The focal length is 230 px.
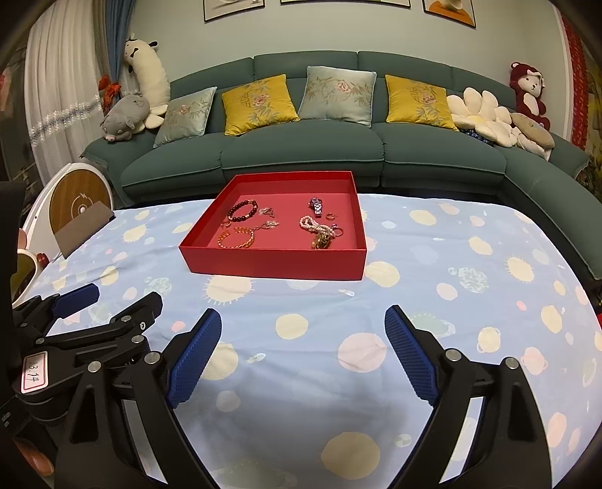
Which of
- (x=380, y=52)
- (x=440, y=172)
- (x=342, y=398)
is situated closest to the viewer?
(x=342, y=398)

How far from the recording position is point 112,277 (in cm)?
30.8

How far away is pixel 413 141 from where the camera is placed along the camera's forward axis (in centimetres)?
84.6

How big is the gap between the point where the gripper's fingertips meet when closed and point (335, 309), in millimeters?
129

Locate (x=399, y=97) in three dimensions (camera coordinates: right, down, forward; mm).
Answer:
(556, -834, 1036)

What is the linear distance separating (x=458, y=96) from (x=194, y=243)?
171.7 centimetres

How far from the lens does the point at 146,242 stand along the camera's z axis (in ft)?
1.252

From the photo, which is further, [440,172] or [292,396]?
[440,172]

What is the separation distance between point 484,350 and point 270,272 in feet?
0.904

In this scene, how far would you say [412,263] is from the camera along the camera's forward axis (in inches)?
11.43

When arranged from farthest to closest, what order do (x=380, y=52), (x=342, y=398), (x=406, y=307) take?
(x=380, y=52), (x=406, y=307), (x=342, y=398)

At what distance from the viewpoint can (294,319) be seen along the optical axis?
0.241 meters

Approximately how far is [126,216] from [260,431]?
592 millimetres

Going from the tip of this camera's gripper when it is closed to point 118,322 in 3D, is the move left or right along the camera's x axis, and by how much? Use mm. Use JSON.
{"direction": "left", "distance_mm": 101}

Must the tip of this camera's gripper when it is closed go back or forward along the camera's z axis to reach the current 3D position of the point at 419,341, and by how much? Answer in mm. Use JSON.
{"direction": "back", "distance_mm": 56}

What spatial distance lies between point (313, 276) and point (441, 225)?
25.0cm

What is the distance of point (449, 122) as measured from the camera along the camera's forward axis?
0.963 meters

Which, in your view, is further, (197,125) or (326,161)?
(197,125)

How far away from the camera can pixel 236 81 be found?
1.253 m

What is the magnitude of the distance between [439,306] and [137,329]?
0.943 ft

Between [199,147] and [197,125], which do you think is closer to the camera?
[199,147]

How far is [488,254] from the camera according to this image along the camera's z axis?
0.930ft

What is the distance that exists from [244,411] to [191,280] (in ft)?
0.645

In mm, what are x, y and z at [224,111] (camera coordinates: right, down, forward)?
(-485, -840, 1232)

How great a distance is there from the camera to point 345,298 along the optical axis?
0.258 m

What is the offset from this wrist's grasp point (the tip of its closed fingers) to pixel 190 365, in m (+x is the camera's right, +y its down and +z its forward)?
(-0.043, 0.009, -0.058)

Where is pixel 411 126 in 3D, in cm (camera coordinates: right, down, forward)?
(55.5, -59.2, 96.2)
